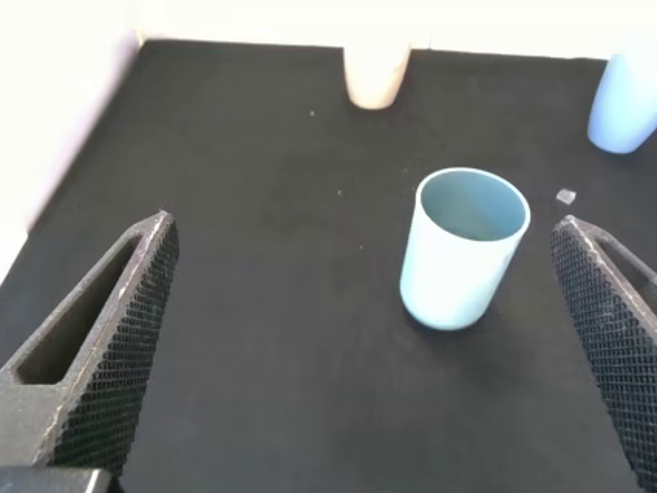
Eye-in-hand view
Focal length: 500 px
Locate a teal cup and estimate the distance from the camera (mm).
(461,246), 296 mm
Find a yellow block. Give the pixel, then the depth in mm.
I can't tell, because I don't see any yellow block.
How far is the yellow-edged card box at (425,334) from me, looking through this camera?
I don't see a yellow-edged card box.
